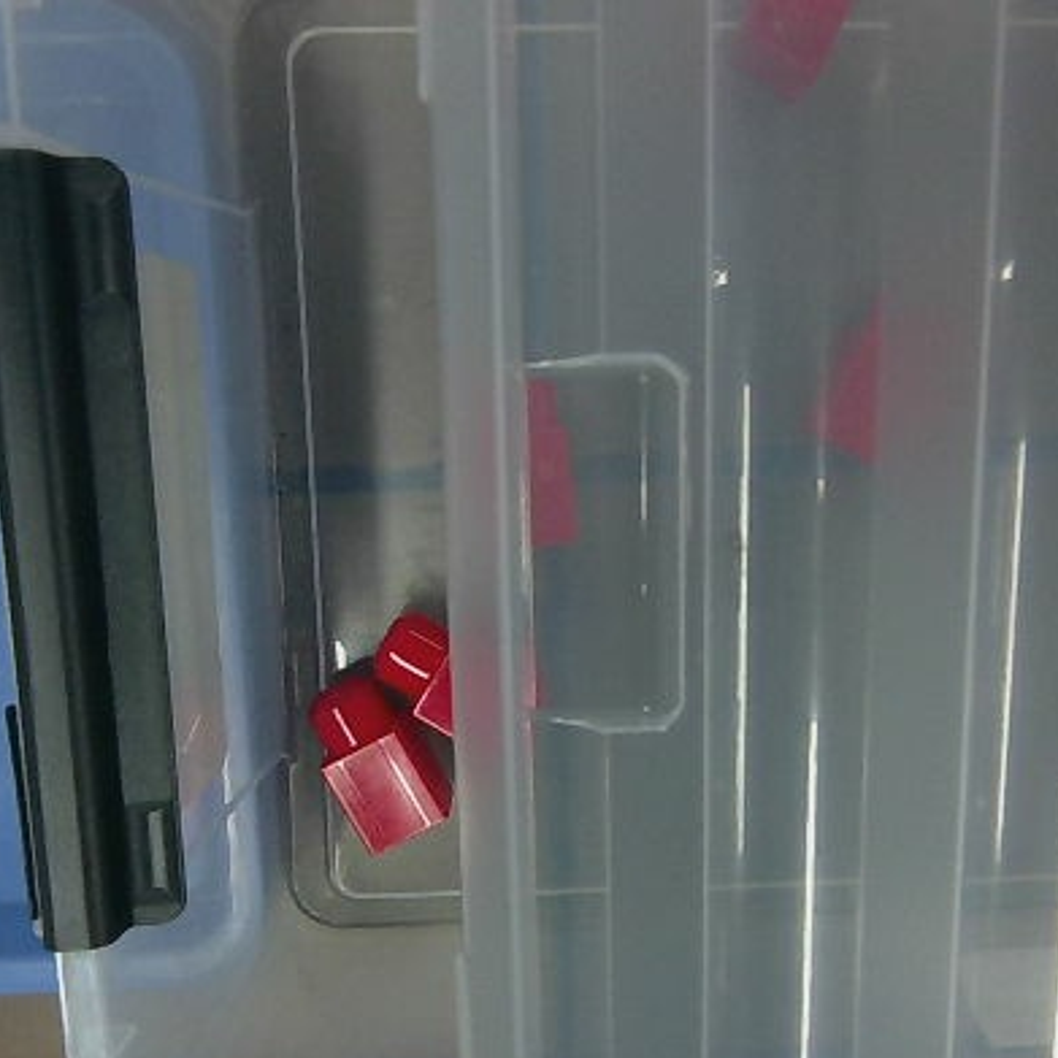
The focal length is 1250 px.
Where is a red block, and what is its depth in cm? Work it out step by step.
Pixel: (391, 786)
Edge pixels: (332, 688), (418, 832)
Apparent size = √((418 - 332)² + (832 - 688)²) = 168 px
Actual size ≈ 5.8 cm
Distance from the camera = focal length × actual size / apparent size = 1250 × 5.8 / 168 = 43.2 cm
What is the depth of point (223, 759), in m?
0.377
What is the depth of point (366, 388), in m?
0.436
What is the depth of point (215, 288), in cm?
40.2
